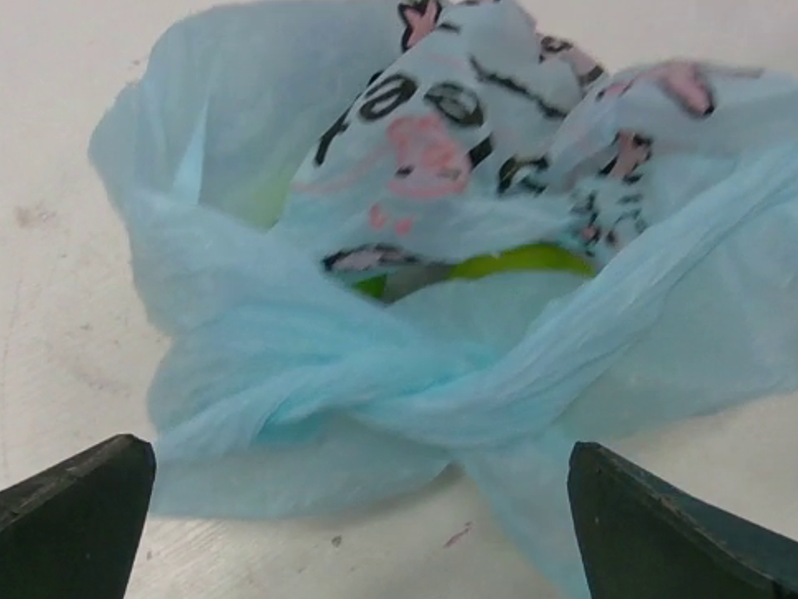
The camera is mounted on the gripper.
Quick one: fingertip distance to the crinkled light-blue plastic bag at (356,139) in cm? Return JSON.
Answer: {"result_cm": 14.1}
